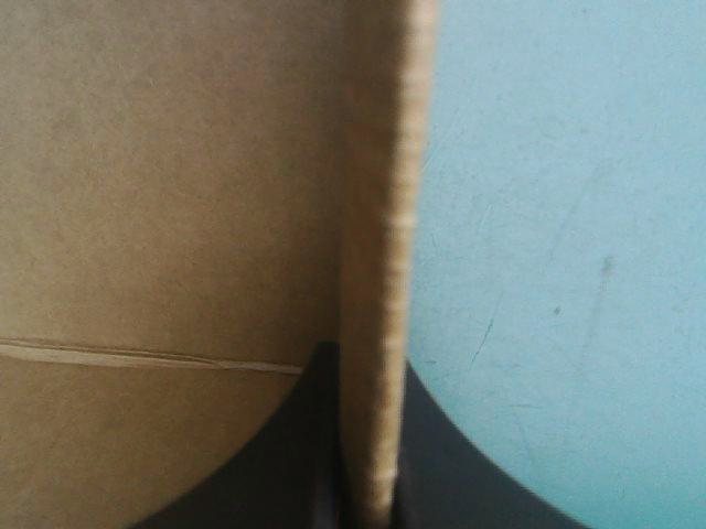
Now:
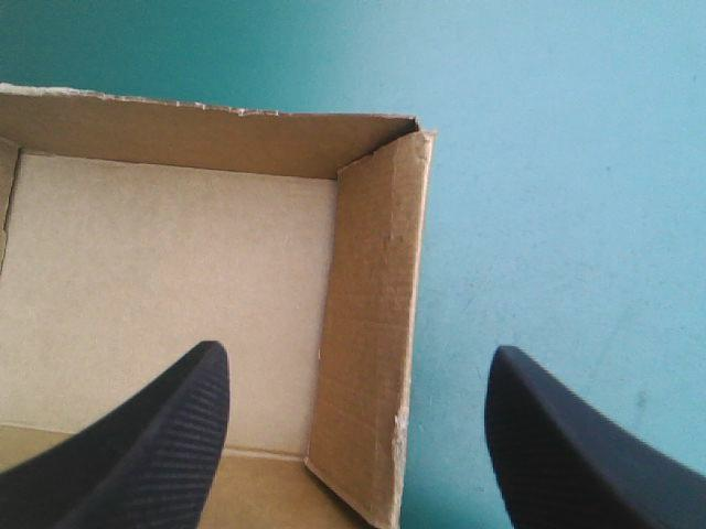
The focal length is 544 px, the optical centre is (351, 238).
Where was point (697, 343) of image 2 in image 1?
[669, 204]
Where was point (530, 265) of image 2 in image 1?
[493, 119]
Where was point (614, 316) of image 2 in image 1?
[583, 176]
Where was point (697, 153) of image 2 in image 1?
out of view
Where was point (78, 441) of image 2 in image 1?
on the gripper
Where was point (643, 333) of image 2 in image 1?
[613, 194]
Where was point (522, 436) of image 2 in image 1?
on the gripper
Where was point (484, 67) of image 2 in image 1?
out of view
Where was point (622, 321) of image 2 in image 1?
[591, 181]
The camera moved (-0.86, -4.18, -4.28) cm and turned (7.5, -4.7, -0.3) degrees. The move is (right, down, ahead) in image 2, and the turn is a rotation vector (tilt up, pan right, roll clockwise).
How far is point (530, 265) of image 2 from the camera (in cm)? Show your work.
Match in image 1: (493, 119)
Lens distortion: small
Corrected for the turn = (493, 119) rotated by (-7.5, 4.7, 0.3) degrees = (539, 191)
Disparity in y = 191 - 265 = -74 px
Pixels from centre = 191 - 238 = -47 px
Depth = (focal length * move down - pixels from centre * move ahead) / disparity = (544 * (-4.18) - (-47) * (-4.28)) / (-74) = (-2273.92 - 201.16) / (-74) = -2475.08 / (-74) = 33.4 cm
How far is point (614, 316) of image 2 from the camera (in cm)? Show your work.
Match in image 1: (583, 176)
Lens distortion: small
Corrected for the turn = (583, 176) rotated by (-7.5, 4.7, 0.3) degrees = (636, 248)
Disparity in y = 248 - 316 = -68 px
Pixels from centre = 248 - 238 = 10 px
Depth = (focal length * move down - pixels from centre * move ahead) / disparity = (544 * (-4.18) - 10 * (-4.28)) / (-68) = (-2273.92 - (-42.8)) / (-68) = -2231.12 / (-68) = 32.8 cm
